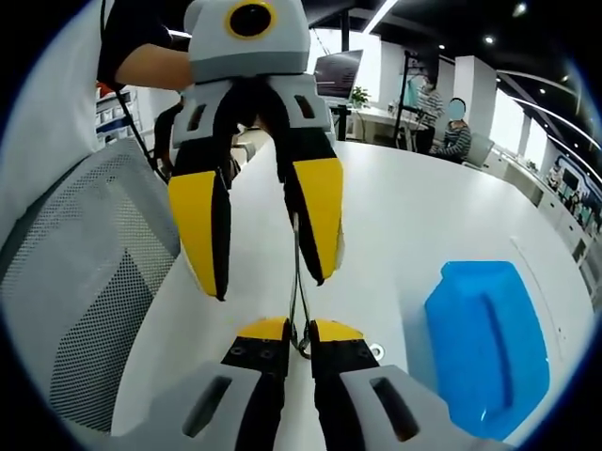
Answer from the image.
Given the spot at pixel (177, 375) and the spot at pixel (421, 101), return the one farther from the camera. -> The spot at pixel (421, 101).
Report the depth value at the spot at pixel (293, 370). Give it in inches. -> 4.7 in.
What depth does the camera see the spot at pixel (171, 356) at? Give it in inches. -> 4.5 in.
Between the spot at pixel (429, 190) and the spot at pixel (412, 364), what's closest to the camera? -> The spot at pixel (412, 364).
